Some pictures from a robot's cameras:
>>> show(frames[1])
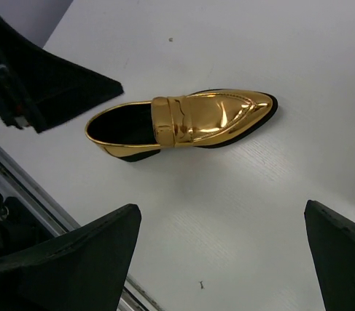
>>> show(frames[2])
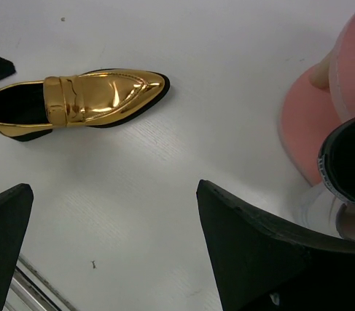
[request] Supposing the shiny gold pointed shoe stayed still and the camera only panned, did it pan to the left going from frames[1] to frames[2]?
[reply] no
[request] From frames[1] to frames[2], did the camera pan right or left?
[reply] right
